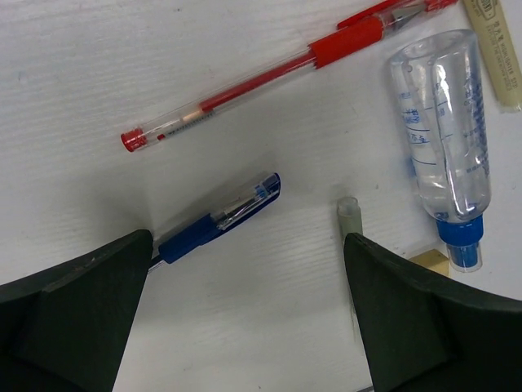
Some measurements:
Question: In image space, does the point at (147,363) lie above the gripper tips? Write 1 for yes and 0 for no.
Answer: 0.

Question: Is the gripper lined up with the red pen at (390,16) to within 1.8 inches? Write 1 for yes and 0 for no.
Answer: 0

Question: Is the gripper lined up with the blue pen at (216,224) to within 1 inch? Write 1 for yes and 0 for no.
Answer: 1

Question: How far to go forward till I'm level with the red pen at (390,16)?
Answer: 5.8 centimeters ahead.

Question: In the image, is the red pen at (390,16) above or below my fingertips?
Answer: The red pen at (390,16) appears above the fingertips in the image.

